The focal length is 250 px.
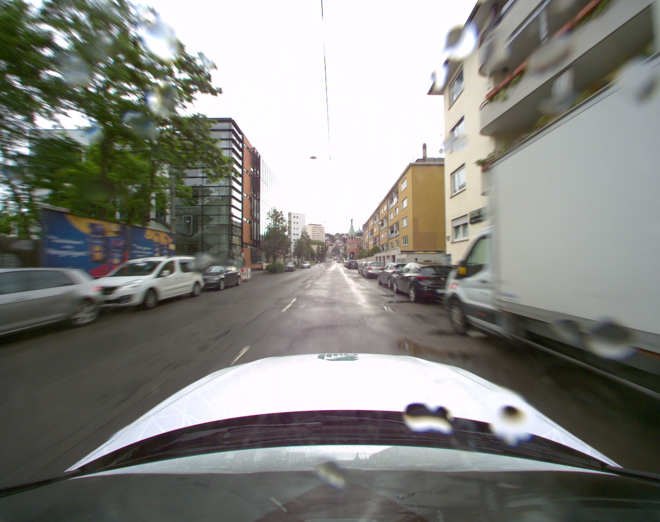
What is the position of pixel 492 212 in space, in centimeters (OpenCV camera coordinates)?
(249, -73, 388)

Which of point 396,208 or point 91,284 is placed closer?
point 91,284

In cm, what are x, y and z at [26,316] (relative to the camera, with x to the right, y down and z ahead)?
(-612, 111, 490)

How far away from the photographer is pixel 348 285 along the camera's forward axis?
14.8 m

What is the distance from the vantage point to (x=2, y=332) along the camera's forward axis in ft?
14.7

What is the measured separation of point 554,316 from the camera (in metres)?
2.79

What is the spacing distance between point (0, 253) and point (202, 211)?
23219 mm

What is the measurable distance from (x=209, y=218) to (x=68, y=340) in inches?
1107

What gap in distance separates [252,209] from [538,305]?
121 feet

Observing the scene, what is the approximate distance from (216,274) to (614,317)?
13740 mm

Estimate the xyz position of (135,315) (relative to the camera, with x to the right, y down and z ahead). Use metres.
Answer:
(-5.93, 1.65, 7.35)

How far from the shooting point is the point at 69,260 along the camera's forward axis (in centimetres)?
983

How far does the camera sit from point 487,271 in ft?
13.8

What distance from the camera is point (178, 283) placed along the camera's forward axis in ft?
31.3

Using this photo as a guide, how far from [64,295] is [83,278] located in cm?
74

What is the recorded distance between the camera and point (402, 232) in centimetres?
3853

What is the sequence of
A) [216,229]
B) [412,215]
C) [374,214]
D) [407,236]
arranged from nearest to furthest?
[216,229]
[412,215]
[407,236]
[374,214]

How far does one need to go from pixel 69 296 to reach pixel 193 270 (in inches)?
199

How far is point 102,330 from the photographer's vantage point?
5.46 metres

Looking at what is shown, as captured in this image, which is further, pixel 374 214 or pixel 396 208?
pixel 374 214

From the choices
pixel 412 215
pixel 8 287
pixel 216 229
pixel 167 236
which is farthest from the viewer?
pixel 412 215

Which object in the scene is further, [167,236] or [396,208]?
[396,208]

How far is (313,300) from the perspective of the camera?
9290mm
